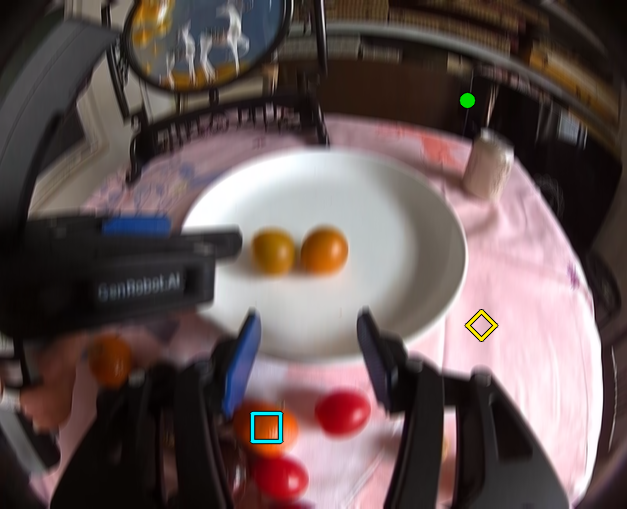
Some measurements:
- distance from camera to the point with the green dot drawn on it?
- 64.1cm
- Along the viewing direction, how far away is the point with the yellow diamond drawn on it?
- 15.8cm
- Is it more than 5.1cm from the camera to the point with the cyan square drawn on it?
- yes
